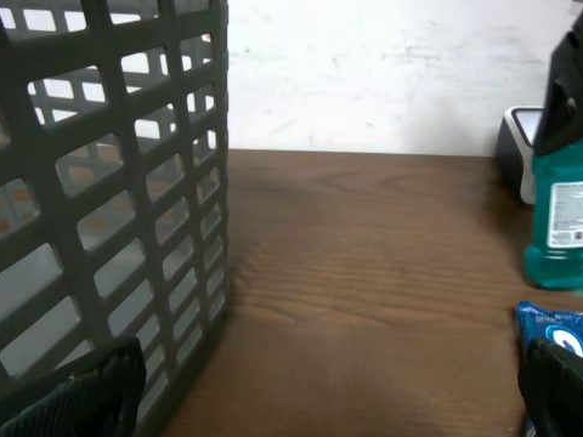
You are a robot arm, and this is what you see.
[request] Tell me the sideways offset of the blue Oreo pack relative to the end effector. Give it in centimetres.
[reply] About 18.0 cm to the right.
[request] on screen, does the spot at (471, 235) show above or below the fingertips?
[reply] In the frame, the spot at (471, 235) is above the fingertips.
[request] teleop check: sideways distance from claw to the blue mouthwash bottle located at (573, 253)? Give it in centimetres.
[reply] From here, 20.3 cm to the right.
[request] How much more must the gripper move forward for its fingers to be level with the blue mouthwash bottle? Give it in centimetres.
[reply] 20.9 cm or so.
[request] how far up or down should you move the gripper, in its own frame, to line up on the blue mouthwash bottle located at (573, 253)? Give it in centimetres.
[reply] It's 9.6 cm down in the gripper's frame.
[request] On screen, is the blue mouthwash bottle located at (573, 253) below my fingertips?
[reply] No.
